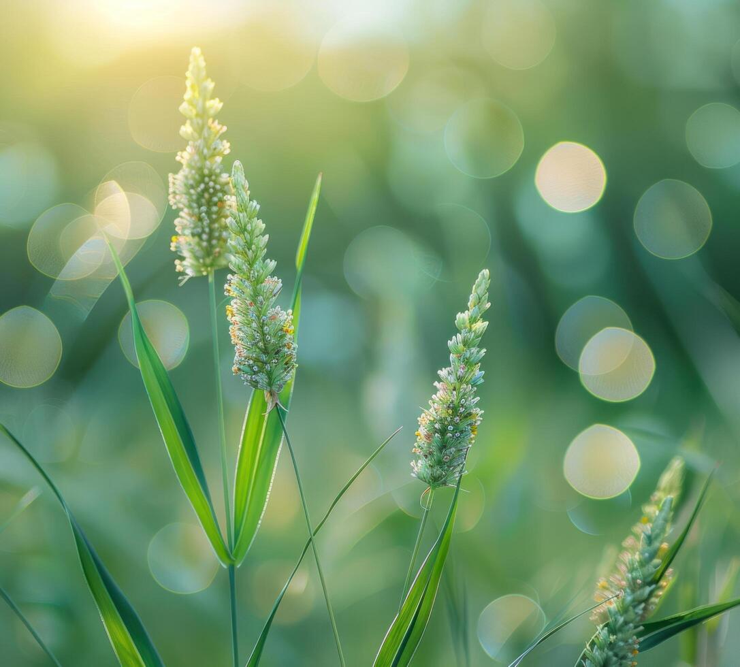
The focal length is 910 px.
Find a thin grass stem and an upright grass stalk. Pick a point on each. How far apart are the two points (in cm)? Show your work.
Thin grass stem: at (416, 547), depth ≈ 22.2 cm
Upright grass stalk: at (451, 411), depth ≈ 22.7 cm
Offset in the image plane ≈ 3.4 cm
Depth offset = 22.7 − 22.2 = 0.5 cm
Total distance = √(offset in the image plane² + depth offset²) = √(3.4² + 0.5²) = 3.4 cm
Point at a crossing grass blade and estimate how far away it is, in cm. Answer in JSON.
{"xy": [266, 425], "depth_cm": 26.0}
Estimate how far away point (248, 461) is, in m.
0.26
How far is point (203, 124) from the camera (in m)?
0.24
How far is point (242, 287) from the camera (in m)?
0.23
